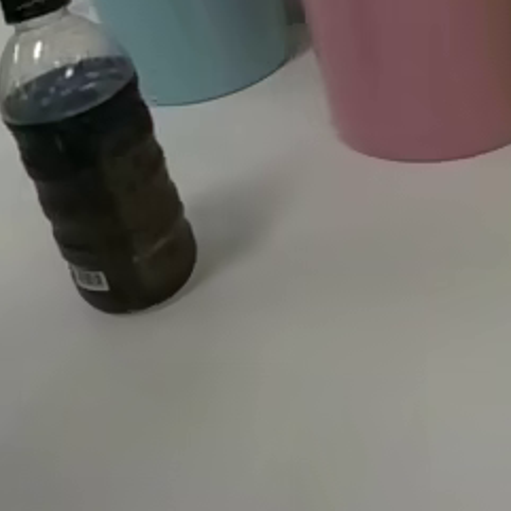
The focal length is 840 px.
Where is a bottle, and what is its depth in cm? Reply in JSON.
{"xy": [94, 147], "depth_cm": 39.2}
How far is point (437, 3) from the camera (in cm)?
44.1
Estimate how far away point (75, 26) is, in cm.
39.5
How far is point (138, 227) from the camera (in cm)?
41.7
